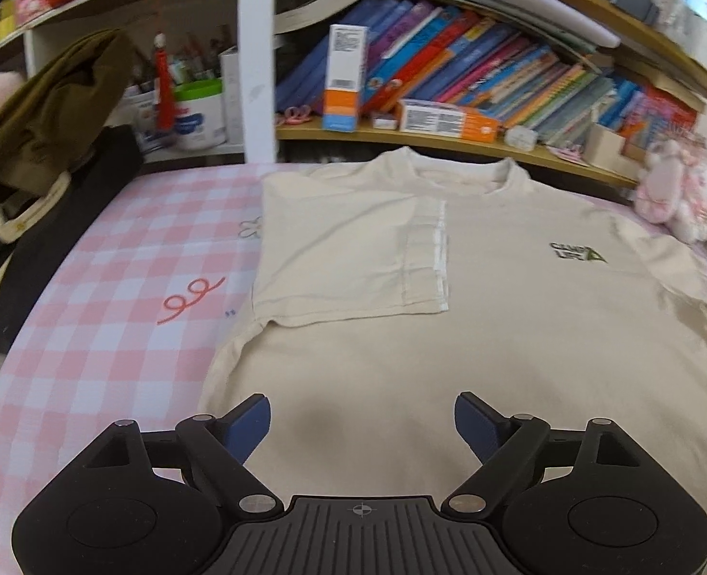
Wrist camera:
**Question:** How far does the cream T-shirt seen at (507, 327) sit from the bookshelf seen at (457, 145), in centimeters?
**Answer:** About 31.7 cm apart.

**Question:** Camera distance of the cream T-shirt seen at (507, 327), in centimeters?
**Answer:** I'd estimate 24.9 cm.

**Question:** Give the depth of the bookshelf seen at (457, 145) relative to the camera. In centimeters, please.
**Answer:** 46.4 cm.

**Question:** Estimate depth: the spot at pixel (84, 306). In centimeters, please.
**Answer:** 24.0 cm or so.

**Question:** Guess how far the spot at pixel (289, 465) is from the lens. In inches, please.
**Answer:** Approximately 6.5 in.

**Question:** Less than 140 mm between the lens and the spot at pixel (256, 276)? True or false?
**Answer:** False

